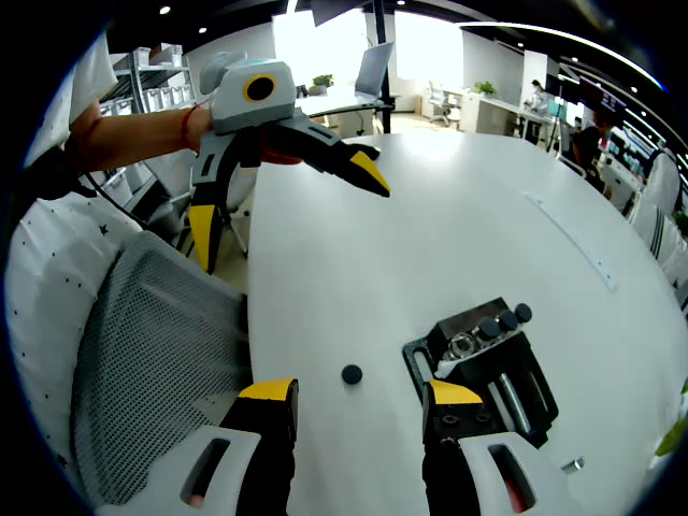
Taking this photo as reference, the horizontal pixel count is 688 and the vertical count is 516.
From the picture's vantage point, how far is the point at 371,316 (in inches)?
9.61

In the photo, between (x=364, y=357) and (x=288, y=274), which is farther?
(x=288, y=274)

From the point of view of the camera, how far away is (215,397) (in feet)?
0.543

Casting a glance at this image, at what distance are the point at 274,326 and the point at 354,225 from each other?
19.1 cm

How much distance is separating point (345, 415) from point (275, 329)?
0.121 meters

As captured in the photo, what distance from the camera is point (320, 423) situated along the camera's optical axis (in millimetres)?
176

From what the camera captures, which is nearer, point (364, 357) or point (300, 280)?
point (364, 357)

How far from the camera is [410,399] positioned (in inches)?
7.26

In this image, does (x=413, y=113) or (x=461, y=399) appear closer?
(x=461, y=399)

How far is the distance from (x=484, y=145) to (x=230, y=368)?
89.0cm

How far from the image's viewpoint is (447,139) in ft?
2.042

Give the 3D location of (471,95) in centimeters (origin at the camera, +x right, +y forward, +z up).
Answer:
(188.5, 247.2, 292.2)

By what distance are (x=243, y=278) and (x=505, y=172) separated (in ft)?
4.464

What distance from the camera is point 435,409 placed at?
7.6 cm

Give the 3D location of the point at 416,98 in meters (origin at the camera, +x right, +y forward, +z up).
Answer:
(1.242, 3.479, 3.582)

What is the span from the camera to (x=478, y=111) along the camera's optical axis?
8.276 ft

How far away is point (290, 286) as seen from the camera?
0.278 meters

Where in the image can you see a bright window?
(334, 32)
